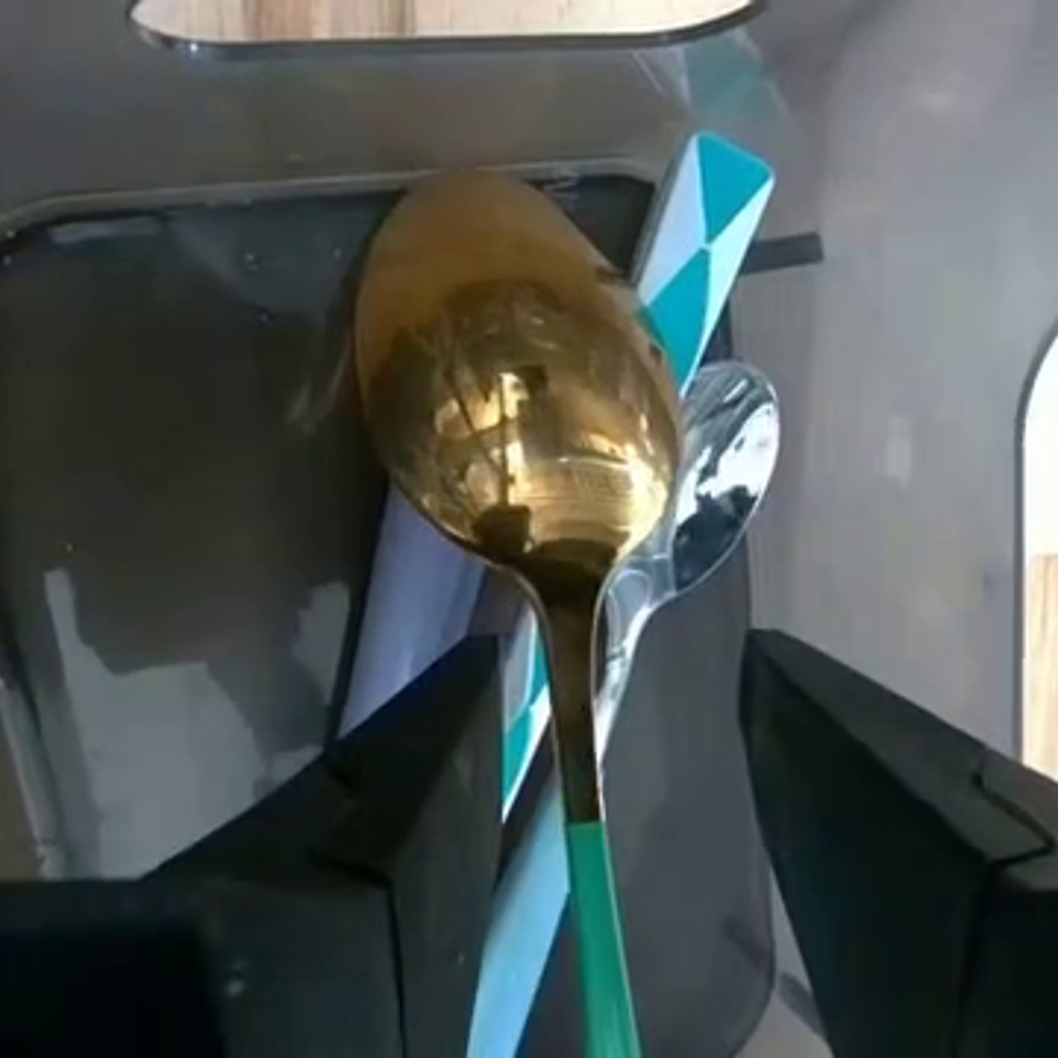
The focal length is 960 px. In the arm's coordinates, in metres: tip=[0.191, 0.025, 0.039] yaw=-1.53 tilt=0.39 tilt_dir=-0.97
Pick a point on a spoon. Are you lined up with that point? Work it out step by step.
Spoon: at (515, 386)
Where the gripper would land: (499, 581)
Offset right in the image ≈ -0.013 m
Offset up in the image ≈ 0.034 m
Image right, in the arm's axes = (cos(yaw), sin(yaw)) = (cos(-1.53), sin(-1.53)) = (0.041, -0.999)
Image up, in the arm's axes = (-sin(yaw), cos(yaw)) = (0.999, 0.041)
Move = offset right × image right + offset up × image up = -0.013 × (0.041, -0.999) + 0.034 × (0.999, 0.041) = (0.033, 0.014) m
New position = tip + move = (0.191, 0.025) + (0.033, 0.014) = (0.224, 0.039) m
Length of the move = √(0.033² + 0.014²) = 0.036 m
Lined up (within 0.02 m)? 0.036 ≥ 0.02, so no
